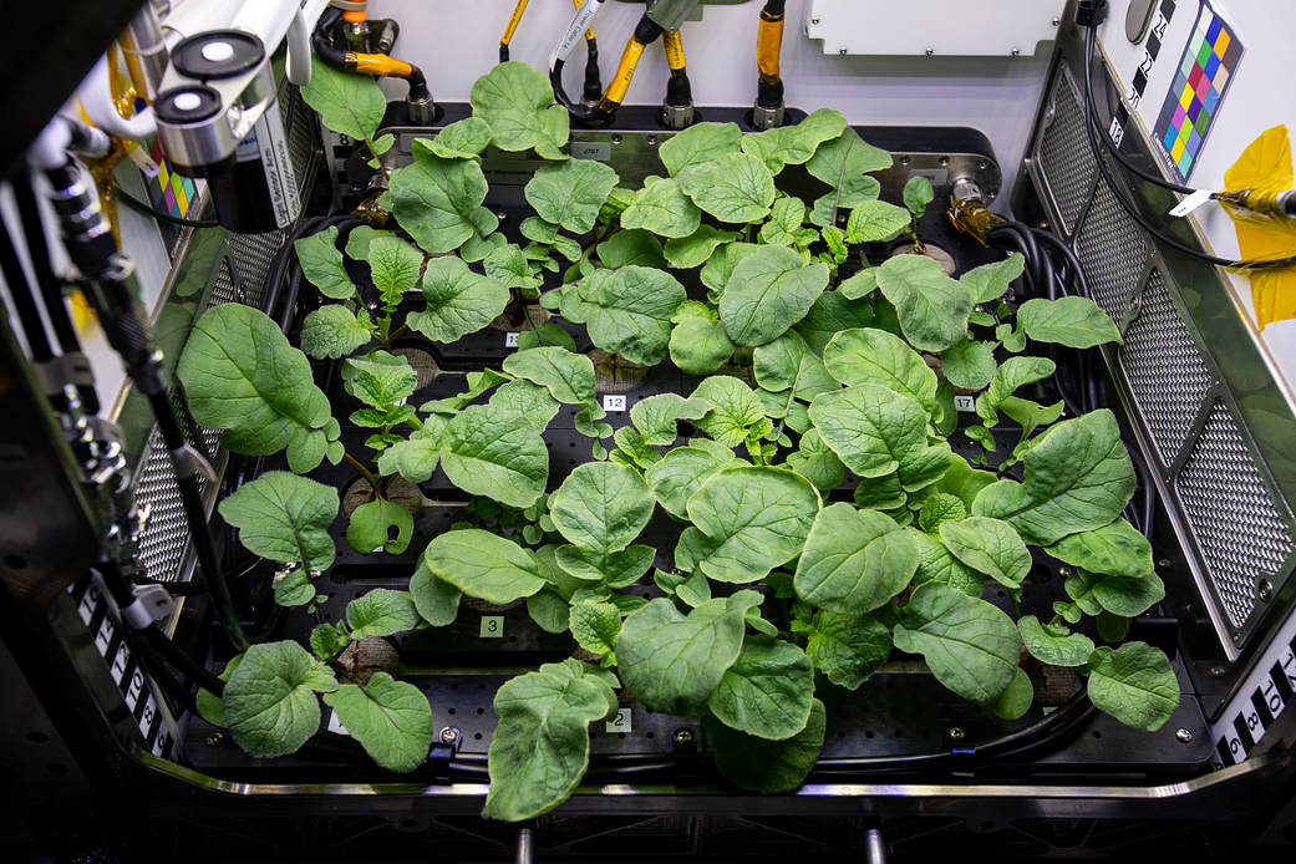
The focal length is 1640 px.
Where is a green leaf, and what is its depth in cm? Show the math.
Pixel: (254, 387)
Endpoints: (198, 319), (319, 462)
Span in the image = √((319 - 198)² + (462 - 319)²) = 187 px
True span ≈ 9.0 cm
Depth = focal length · true span / span in the image = 1640 · 9.0 / 187 = 78.9 cm
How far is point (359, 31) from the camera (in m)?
0.98
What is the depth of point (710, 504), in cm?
75.9
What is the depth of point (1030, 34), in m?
1.01
